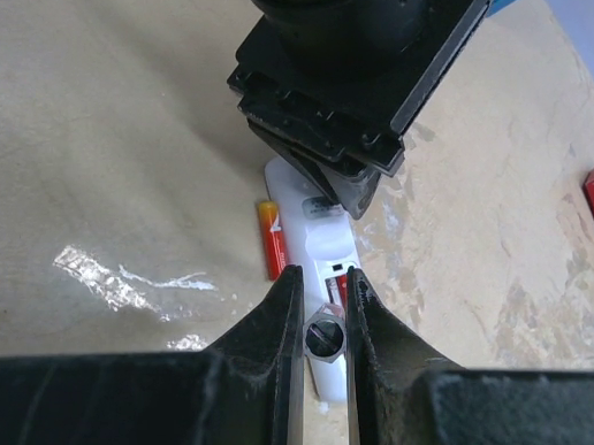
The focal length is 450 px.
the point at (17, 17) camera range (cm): 20.6
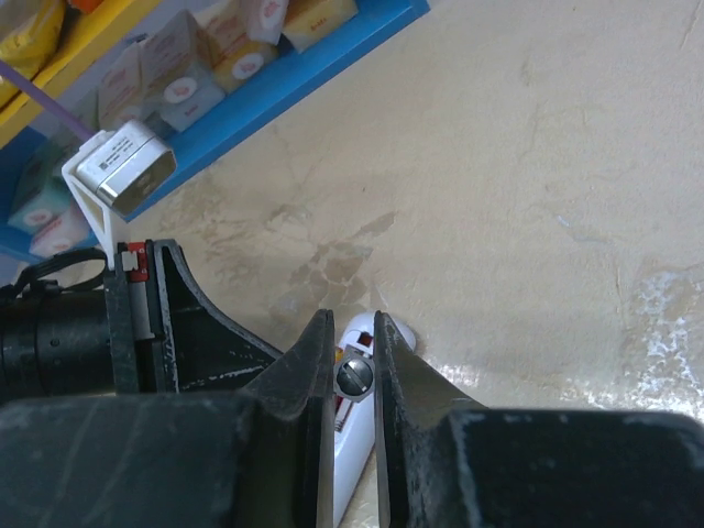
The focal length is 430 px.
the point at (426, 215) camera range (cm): 28.2
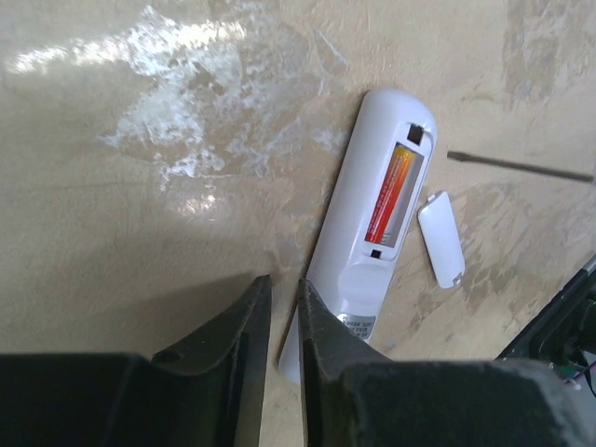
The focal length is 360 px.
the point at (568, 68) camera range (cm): 27.2
